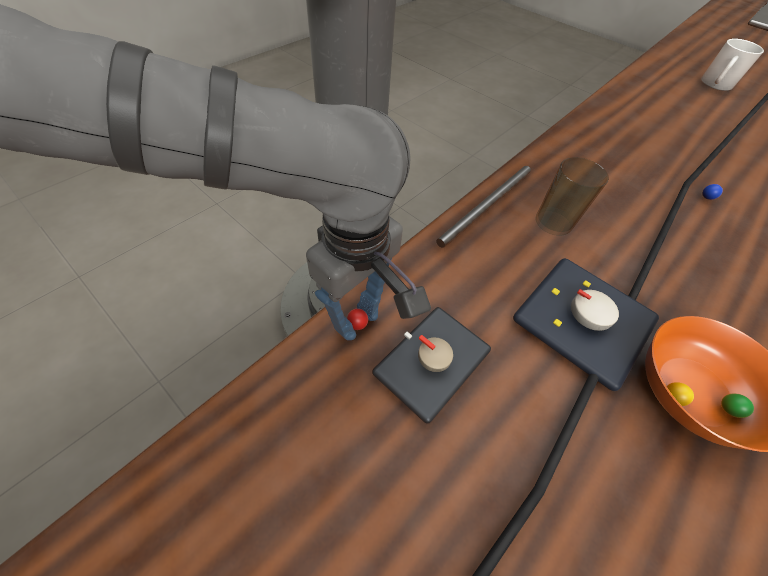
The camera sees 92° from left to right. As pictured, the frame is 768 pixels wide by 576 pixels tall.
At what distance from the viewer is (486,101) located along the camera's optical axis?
2.369 meters

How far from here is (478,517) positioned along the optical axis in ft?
1.287

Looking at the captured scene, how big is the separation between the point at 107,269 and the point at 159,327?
37.8 centimetres

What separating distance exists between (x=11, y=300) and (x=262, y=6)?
87.36 inches

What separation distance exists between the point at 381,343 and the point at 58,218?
1.804 metres

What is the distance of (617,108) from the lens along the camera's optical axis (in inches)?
35.95

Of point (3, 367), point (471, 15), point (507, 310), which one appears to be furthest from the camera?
point (471, 15)

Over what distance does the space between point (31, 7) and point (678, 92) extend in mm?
2580

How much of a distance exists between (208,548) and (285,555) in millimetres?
76

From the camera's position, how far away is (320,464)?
0.413 metres

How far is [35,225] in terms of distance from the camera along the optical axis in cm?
155.3

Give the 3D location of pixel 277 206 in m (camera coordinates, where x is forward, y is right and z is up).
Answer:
(1.705, -0.493, 0.377)

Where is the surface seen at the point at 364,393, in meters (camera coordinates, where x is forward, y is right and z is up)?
(0.462, -0.024, -0.132)

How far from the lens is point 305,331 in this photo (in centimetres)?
50.7

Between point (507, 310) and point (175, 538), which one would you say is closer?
point (175, 538)

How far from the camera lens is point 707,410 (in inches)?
18.46

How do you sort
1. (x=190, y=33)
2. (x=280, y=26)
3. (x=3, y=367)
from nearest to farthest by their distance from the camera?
1. (x=3, y=367)
2. (x=190, y=33)
3. (x=280, y=26)

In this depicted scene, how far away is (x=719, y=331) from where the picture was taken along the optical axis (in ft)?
1.623

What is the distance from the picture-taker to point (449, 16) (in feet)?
10.350

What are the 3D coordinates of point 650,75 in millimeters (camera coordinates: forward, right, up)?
(1031, 746, 595)

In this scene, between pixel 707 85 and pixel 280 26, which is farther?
pixel 280 26

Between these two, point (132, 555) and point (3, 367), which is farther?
point (3, 367)

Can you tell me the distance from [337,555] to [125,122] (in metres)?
0.405
